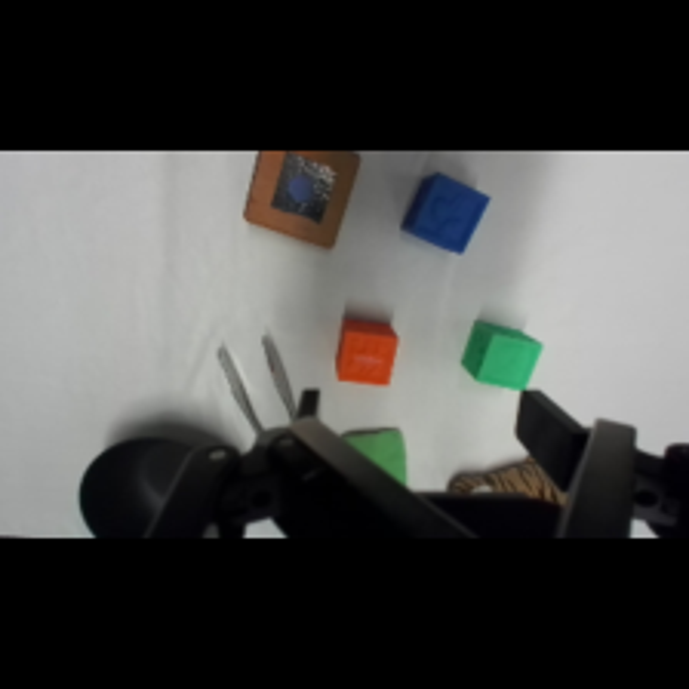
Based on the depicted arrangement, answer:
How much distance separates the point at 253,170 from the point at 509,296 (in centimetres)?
30.7

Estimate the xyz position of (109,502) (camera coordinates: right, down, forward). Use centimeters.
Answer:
(-28.2, 18.4, 44.3)

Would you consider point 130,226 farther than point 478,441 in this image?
No

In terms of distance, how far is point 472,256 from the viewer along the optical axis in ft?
1.339

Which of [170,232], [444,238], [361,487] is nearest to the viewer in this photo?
[361,487]

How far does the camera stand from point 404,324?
42.8 cm

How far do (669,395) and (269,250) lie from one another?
52.1 centimetres

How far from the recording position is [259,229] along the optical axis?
1.278ft

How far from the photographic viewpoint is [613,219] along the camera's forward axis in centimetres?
40.3

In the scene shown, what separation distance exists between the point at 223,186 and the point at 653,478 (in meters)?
0.397

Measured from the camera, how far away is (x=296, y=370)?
43.9 cm

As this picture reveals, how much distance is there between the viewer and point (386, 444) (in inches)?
17.68

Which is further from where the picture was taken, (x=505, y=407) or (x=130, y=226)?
(x=505, y=407)

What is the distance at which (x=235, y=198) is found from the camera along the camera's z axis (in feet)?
1.244

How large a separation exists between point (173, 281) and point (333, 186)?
0.199 meters

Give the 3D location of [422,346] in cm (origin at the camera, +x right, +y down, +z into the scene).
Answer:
(9.1, -0.4, 43.7)

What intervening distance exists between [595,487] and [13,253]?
1.699ft

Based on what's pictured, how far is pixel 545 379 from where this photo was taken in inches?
18.02

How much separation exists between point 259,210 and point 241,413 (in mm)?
238

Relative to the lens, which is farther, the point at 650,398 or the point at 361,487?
the point at 650,398

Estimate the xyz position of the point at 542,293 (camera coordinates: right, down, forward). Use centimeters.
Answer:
(22.5, -6.3, 42.4)

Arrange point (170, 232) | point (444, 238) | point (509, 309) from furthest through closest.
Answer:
point (509, 309) > point (170, 232) > point (444, 238)

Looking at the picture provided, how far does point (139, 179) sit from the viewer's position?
0.370 m
